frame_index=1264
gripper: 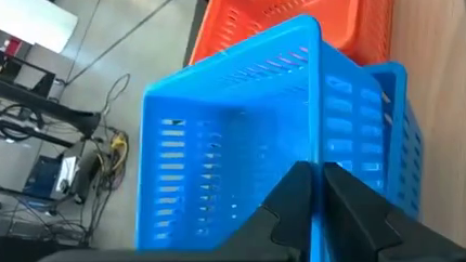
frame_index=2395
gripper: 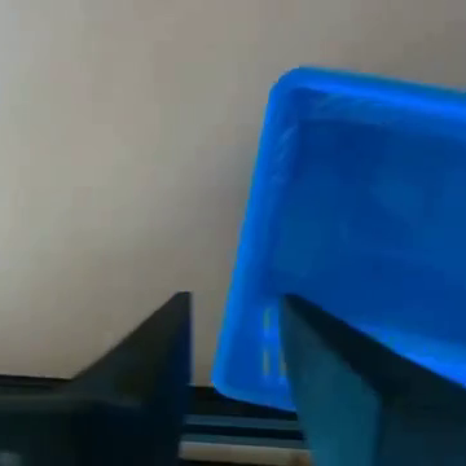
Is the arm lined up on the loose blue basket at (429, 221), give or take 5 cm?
no
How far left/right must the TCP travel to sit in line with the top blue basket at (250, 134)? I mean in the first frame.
3.2 cm to the left
